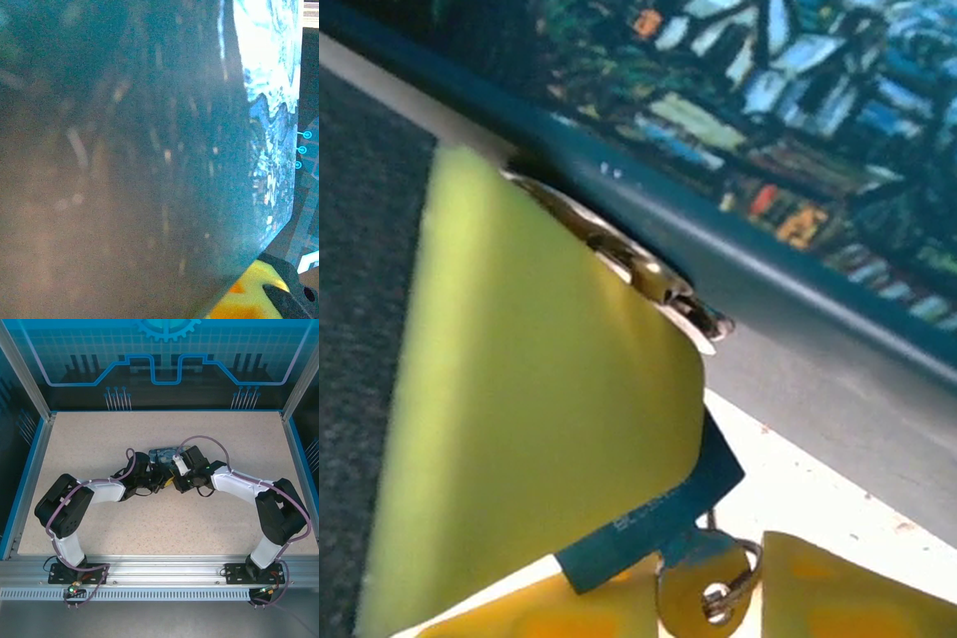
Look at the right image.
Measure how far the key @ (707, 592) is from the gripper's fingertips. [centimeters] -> 1.2
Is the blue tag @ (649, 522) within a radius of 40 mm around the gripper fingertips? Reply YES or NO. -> YES
